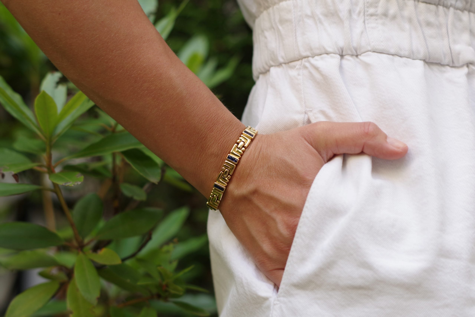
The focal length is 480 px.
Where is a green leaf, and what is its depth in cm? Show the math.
Position in the image: (109, 145)
Edge pixels: (68, 157), (136, 139)
Size in the image = sqrt((136 - 68)**2 + (157 - 139)**2) = 70 px
Physical size ~ 6.1 cm
Depth = focal length * physical size / size in the image = 480 * 6.1 / 70 = 41.8 cm
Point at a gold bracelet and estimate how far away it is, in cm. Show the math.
Position in the image: (230, 166)
Edge pixels: (210, 207), (250, 127)
Size in the image = sqrt((250 - 210)**2 + (207 - 127)**2) = 89 px
Physical size ~ 6.3 cm
Depth = focal length * physical size / size in the image = 480 * 6.3 / 89 = 34.0 cm
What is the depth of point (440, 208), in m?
0.309
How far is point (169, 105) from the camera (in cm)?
32.4
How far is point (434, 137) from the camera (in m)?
0.325
